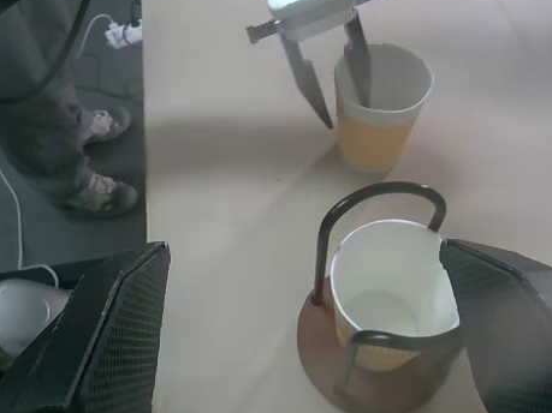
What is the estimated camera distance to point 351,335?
236 millimetres

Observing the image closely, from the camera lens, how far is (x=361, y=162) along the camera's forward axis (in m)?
0.40

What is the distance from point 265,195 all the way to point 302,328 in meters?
0.12

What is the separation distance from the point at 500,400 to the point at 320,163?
343 mm

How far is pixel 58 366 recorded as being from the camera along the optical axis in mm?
60

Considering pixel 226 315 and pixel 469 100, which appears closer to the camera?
pixel 226 315

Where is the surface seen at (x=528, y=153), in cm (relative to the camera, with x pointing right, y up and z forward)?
(21.9, 4.6, 41.7)

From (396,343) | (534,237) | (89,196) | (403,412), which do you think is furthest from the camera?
(89,196)

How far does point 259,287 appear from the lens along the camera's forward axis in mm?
354

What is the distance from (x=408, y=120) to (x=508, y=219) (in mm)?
120

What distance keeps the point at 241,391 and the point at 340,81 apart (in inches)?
9.00

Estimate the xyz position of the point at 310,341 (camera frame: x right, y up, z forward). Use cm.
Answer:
(2.4, -9.3, 32.6)

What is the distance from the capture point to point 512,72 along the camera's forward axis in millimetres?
473

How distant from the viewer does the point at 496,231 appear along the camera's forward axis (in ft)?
1.23

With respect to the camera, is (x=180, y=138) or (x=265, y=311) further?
(x=180, y=138)

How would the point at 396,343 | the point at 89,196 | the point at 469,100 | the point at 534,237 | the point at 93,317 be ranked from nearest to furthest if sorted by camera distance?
the point at 93,317
the point at 396,343
the point at 534,237
the point at 469,100
the point at 89,196

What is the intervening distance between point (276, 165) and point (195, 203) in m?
0.08

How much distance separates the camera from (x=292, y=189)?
40.2 centimetres

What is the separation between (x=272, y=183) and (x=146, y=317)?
1.066 feet

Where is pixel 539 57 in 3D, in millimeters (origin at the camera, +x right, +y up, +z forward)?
(267, 152, 487)

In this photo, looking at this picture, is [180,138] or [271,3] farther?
[180,138]

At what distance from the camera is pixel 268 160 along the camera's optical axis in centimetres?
41.9

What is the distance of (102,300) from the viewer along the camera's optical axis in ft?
0.23
